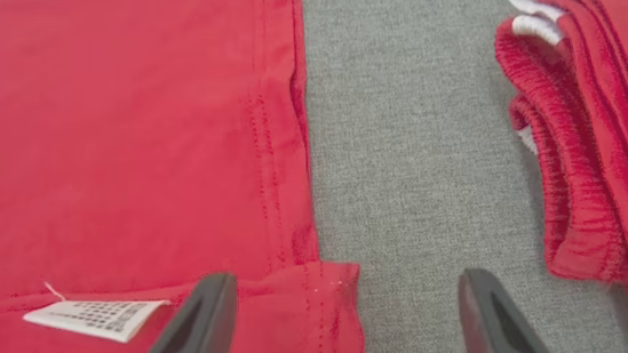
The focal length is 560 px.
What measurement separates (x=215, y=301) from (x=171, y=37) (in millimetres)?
186

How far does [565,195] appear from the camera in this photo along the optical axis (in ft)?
0.567

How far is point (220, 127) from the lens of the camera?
22.2 centimetres

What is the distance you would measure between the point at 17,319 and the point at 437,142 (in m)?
0.156

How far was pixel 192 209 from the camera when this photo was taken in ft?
0.662

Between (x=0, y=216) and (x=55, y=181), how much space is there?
23 mm

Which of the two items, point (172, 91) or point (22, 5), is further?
point (22, 5)

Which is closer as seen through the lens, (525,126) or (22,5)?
(525,126)

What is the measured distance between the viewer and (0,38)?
27.7 cm

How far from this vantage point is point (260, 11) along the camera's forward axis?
0.865 ft

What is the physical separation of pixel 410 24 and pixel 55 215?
0.533 ft

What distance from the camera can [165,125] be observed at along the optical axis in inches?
8.94

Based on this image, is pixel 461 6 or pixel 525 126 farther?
pixel 461 6

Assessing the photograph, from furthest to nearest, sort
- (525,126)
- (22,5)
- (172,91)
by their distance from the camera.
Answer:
(22,5)
(172,91)
(525,126)

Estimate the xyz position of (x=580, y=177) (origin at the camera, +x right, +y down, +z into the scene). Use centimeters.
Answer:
(7.8, 0.0, 16.0)

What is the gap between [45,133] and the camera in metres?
0.234

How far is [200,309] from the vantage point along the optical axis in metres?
0.098

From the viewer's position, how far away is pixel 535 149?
0.664 feet

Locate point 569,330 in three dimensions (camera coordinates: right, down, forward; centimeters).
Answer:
(8.0, 4.8, 16.4)

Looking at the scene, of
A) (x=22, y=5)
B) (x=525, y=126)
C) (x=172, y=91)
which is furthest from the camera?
(x=22, y=5)

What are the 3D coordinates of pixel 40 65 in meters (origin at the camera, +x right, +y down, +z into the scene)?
(-0.117, -0.046, 0.260)

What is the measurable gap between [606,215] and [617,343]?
0.042m

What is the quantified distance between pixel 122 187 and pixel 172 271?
4.2 cm
